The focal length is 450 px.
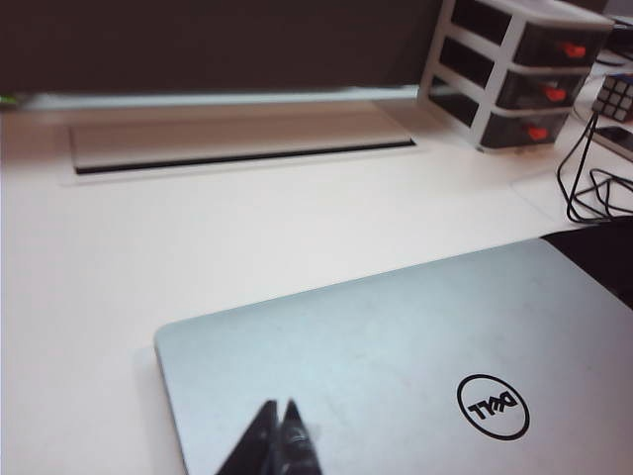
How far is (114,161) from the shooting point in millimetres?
424

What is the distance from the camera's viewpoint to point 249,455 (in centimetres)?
7.9

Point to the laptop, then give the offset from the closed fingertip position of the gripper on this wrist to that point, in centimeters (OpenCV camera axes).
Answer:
(396, 346), offset (5.2, 2.8, 17.7)

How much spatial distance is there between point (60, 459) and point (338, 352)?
0.148 m

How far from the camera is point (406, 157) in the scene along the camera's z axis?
0.522 metres

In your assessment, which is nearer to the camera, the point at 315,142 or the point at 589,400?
the point at 589,400

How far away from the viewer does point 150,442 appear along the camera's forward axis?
0.228m

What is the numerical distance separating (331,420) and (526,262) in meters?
0.217

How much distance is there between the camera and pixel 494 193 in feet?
1.591

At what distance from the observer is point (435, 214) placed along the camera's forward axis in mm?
435

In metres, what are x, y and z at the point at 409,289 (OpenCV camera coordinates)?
(0.059, 0.036, 0.314)

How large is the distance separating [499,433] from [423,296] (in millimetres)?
100

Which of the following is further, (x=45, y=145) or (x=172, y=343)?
(x=45, y=145)

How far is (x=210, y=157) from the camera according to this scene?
0.454 meters

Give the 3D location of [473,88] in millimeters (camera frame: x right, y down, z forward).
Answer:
(182, -185, 555)

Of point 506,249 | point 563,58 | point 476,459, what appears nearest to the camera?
point 476,459

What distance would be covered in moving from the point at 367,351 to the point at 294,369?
1.81 inches

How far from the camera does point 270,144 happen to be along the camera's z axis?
496 mm
